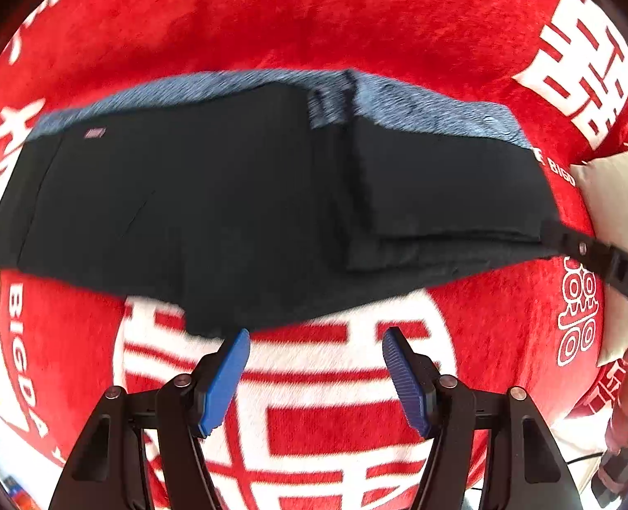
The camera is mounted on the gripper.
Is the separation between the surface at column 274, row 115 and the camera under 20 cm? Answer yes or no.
Yes.

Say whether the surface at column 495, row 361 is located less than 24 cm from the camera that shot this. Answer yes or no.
Yes.

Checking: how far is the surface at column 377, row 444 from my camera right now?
13.0 cm.

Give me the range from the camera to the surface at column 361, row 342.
14.1 cm.

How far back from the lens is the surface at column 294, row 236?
14.5 cm.

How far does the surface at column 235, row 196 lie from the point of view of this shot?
14.8 cm.

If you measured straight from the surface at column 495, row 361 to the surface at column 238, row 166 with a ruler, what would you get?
24.1 cm.

